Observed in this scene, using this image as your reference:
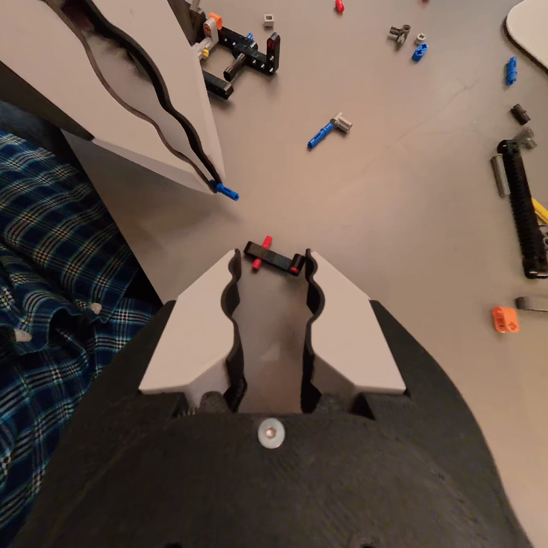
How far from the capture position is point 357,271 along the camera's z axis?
15.4cm

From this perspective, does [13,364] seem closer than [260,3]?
Yes

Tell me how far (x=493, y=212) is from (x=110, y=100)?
236 millimetres

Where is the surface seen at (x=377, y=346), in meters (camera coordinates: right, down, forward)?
(0.033, 0.023, 0.074)

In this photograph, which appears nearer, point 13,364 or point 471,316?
point 13,364

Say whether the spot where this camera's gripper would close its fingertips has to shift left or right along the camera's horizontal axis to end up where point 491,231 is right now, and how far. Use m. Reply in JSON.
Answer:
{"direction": "right", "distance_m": 0.151}

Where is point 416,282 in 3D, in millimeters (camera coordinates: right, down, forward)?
(95, 6, 153)

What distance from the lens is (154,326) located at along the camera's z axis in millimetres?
80

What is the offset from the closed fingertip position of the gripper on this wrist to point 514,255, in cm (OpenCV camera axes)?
(16.3, 0.2, 0.4)

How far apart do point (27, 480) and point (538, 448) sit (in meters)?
0.266

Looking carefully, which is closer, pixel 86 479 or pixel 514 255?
pixel 86 479

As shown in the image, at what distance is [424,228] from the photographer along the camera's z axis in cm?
16.1

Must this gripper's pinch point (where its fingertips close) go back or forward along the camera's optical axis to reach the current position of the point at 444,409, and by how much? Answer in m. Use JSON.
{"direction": "back", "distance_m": 0.095}

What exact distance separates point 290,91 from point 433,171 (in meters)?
0.127

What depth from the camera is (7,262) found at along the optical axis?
141mm

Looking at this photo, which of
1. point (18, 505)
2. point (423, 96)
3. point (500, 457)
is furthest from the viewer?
point (423, 96)

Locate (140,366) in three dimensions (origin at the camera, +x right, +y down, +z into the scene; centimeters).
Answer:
(-3.9, 2.7, 6.7)

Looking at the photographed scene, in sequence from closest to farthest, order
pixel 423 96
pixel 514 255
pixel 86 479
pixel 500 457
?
1. pixel 86 479
2. pixel 500 457
3. pixel 514 255
4. pixel 423 96

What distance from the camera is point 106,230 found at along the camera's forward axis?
18.9 centimetres

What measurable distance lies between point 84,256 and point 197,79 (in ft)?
0.478

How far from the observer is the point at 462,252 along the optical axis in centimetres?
15.7

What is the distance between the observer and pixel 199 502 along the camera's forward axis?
4.0cm

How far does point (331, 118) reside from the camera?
18.0cm

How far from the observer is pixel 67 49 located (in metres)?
0.083

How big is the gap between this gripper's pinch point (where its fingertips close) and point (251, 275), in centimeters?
2.3

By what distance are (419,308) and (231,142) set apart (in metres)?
0.178

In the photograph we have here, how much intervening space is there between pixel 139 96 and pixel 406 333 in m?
0.245
